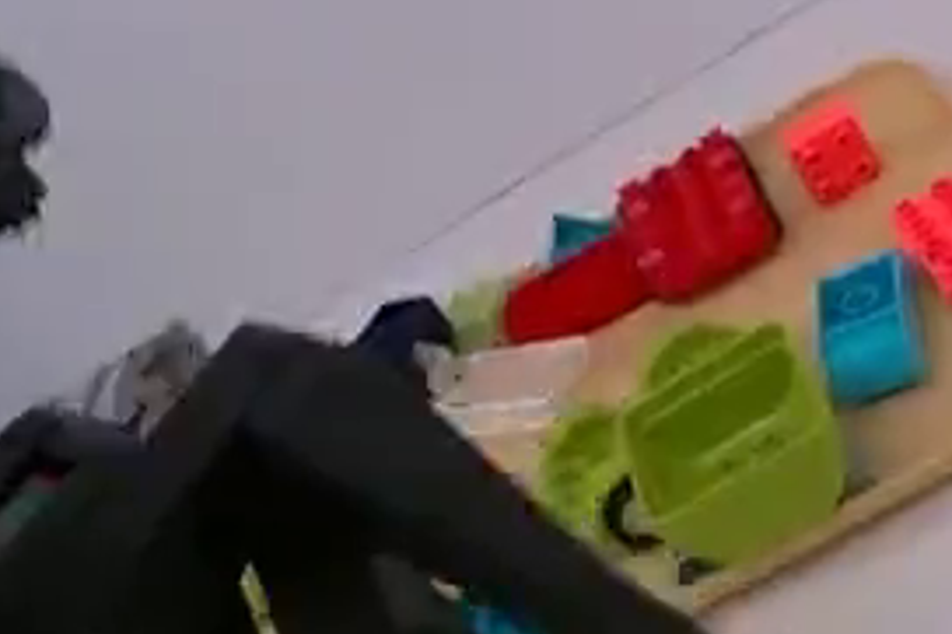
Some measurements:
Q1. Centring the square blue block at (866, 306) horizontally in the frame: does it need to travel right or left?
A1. left

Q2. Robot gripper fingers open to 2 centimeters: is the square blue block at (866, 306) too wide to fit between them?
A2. yes

